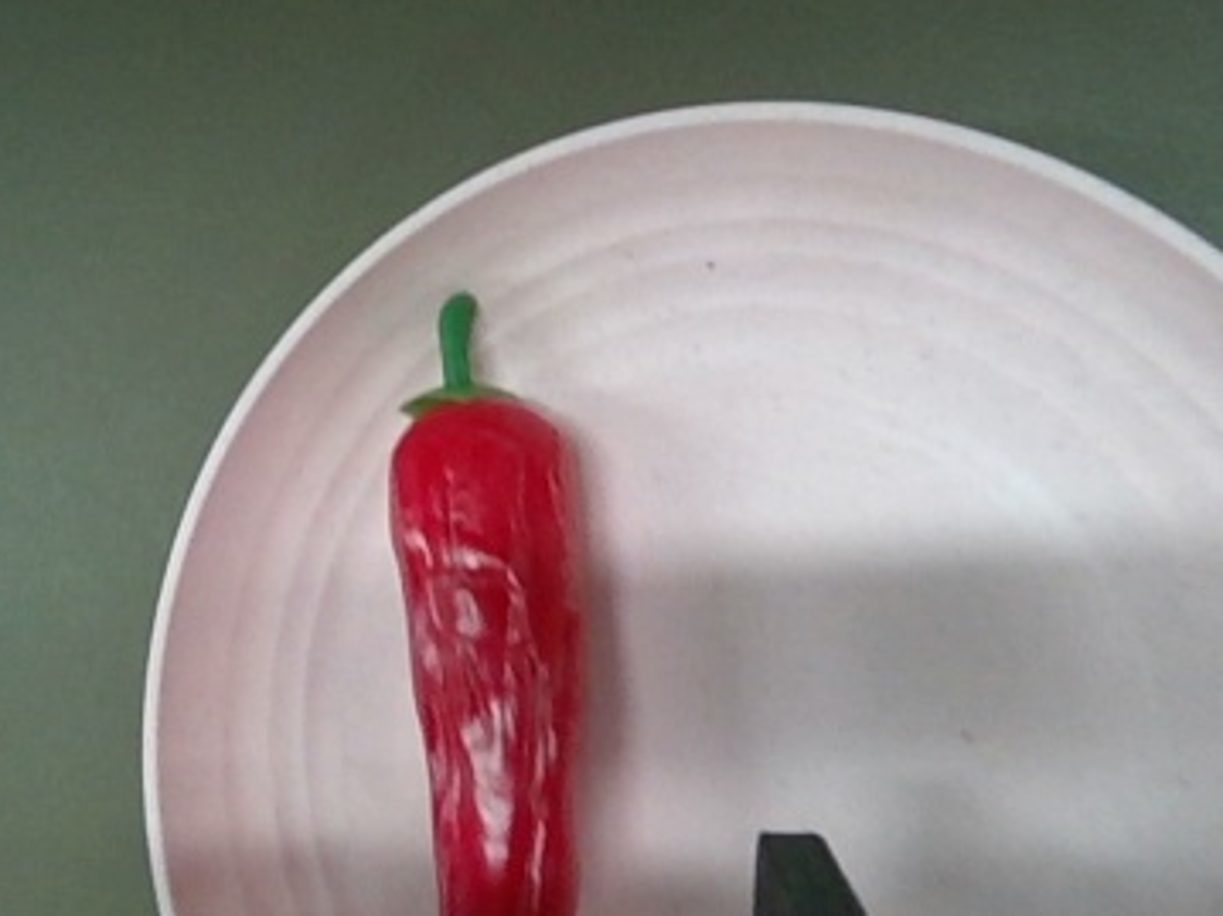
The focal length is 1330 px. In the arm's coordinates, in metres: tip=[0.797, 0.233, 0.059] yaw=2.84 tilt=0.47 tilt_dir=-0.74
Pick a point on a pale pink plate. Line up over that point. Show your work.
Pale pink plate: at (989, 553)
Spot straight below the gripper: (494, 791)
Gap right in the image ≈ 0.071 m
Gap up in the image ≈ 0.035 m
Image right, in the arm's axes = (cos(yaw), sin(yaw)) = (cos(2.84), sin(2.84)) = (-0.955, 0.297)
Image up, in the arm's axes = (-sin(yaw), cos(yaw)) = (-0.297, -0.955)
Move = gap right · image right + gap up · image up = 0.071 · (-0.955, 0.297) + 0.035 · (-0.297, -0.955) = (-0.078, -0.012) m
New position = tip + move = (0.797, 0.233) + (-0.078, -0.012) = (0.719, 0.221) m
Distance to move = √((-0.078)² + (-0.012)²) = 0.079 m
Lined up before the move (within 0.02 m)? 0.079 ≥ 0.02, so no
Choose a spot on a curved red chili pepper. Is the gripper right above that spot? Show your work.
Curved red chili pepper: at (495, 720)
Spot straight below the gripper: (494, 791)
Gap right in the image ≈ 0.000 m
Gap up in the image ≈ 0.011 m
Image right, in the arm's axes = (cos(yaw), sin(yaw)) = (cos(2.84), sin(2.84)) = (-0.955, 0.297)
Image up, in the arm's axes = (-sin(yaw), cos(yaw)) = (-0.297, -0.955)
Move = gap right · image right + gap up · image up = 0.000 · (-0.955, 0.297) + 0.011 · (-0.297, -0.955) = (-0.003, -0.011) m
New position = tip + move = (0.797, 0.233) + (-0.003, -0.011) = (0.794, 0.222) m
Distance to move = √((-0.003)² + (-0.011)²) = 0.011 m
Lined up (within 0.02 m)? 0.011 < 0.02, so yes
